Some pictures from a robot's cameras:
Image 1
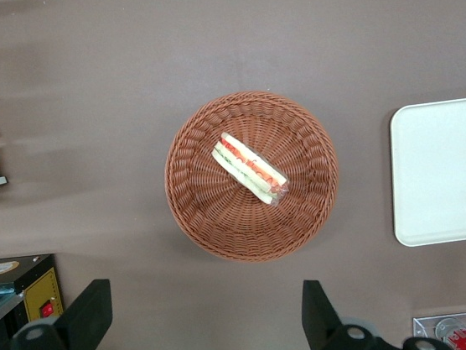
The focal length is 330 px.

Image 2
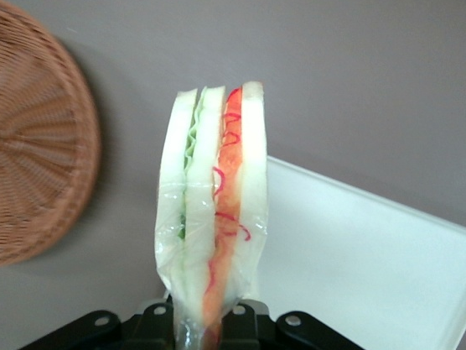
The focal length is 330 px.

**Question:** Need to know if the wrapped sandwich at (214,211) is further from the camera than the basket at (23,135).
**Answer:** no

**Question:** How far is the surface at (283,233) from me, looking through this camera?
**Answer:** 16.0 inches

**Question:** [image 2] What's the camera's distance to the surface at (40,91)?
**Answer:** 14.8 inches

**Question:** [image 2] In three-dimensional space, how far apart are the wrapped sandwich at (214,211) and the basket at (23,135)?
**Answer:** 13.8 inches

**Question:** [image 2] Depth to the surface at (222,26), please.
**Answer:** 14.9 inches

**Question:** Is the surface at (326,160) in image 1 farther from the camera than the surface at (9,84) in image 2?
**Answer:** yes

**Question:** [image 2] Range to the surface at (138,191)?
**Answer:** 15.9 inches

